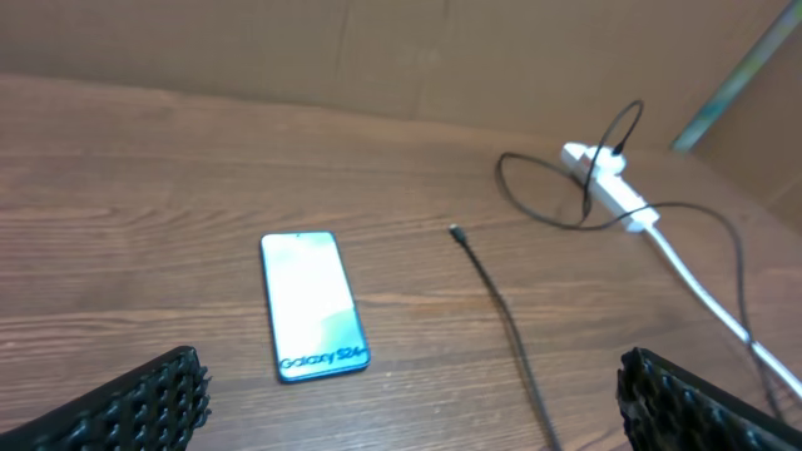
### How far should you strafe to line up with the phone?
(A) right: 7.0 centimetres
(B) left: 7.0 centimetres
(B) left: 7.0 centimetres

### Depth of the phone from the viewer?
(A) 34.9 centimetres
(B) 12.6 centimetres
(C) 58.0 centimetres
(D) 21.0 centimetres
(A) 34.9 centimetres

